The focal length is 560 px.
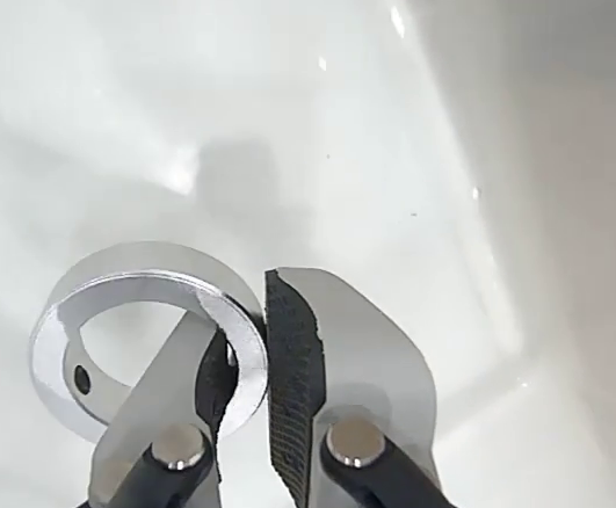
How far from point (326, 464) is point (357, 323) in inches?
1.04

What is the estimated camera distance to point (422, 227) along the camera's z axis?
15.8 cm

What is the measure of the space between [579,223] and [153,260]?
9.3 cm

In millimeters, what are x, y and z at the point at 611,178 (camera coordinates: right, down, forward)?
(57, -14, 107)

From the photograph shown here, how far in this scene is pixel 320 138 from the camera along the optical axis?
0.458 feet

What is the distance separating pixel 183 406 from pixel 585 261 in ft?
0.33

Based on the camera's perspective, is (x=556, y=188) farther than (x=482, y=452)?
No

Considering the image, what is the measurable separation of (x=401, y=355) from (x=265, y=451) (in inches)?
3.76

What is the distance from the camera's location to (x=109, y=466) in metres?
0.08

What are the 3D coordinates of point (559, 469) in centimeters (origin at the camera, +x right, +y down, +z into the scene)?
(8.1, 7.1, 17.5)

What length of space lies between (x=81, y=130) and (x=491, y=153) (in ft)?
0.32

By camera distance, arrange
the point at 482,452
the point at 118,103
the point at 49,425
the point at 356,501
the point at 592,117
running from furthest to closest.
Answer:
the point at 482,452 → the point at 49,425 → the point at 118,103 → the point at 592,117 → the point at 356,501

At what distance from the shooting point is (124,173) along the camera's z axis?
0.424 ft

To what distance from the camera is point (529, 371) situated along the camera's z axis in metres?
0.19

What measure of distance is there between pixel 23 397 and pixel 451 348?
4.98 inches

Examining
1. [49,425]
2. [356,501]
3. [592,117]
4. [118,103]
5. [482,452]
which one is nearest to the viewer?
[356,501]

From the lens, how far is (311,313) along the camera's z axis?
0.10 metres

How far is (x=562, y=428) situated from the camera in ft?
0.60

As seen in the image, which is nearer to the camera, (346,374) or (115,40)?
(346,374)

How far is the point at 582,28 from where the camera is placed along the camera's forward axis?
91mm

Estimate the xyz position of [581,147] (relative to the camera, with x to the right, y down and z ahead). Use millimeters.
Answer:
(52, -20, 110)

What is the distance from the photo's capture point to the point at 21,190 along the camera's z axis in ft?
0.41
